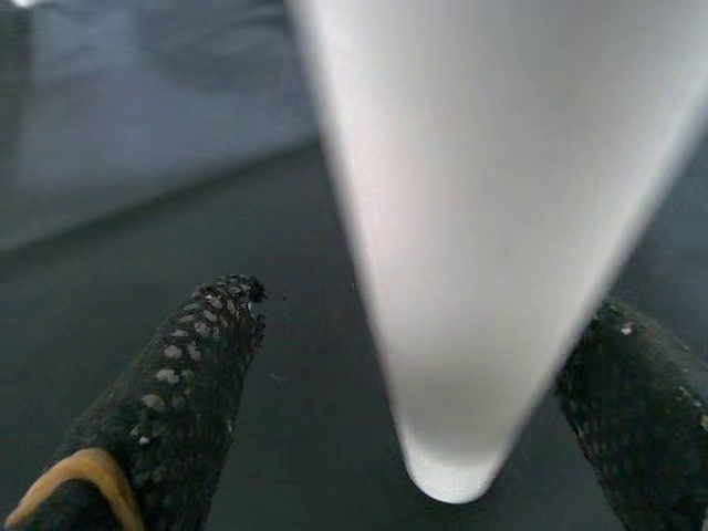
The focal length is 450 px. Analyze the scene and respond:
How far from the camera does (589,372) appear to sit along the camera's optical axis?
2.92 inches

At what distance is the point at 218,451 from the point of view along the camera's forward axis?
69 mm

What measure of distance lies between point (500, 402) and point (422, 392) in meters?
0.013

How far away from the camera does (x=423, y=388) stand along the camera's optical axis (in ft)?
0.260

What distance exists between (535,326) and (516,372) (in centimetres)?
1.2

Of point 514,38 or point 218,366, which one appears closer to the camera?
point 514,38

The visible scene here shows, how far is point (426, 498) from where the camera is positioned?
11.0 centimetres

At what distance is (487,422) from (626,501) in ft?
0.077

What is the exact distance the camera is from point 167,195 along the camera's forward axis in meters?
0.214

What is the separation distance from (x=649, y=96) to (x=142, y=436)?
0.233 ft

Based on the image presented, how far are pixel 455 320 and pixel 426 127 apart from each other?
27 mm

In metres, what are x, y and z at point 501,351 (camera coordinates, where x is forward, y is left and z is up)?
(0.067, -0.022, -0.014)

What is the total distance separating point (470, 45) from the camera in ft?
0.161

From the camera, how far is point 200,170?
223mm

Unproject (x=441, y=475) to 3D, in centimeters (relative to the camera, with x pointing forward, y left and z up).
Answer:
(10.7, -2.1, -5.2)

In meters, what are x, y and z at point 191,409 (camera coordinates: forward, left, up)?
(0.064, 0.023, -0.021)

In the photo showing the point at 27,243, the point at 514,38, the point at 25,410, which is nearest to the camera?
the point at 514,38

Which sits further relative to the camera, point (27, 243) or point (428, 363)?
point (27, 243)

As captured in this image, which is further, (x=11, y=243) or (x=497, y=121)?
(x=11, y=243)

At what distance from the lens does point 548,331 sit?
0.209 ft

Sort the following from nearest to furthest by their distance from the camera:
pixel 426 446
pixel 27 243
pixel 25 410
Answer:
pixel 426 446, pixel 25 410, pixel 27 243

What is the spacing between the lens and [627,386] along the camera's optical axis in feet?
0.222

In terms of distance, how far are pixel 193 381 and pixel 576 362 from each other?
2.47 inches
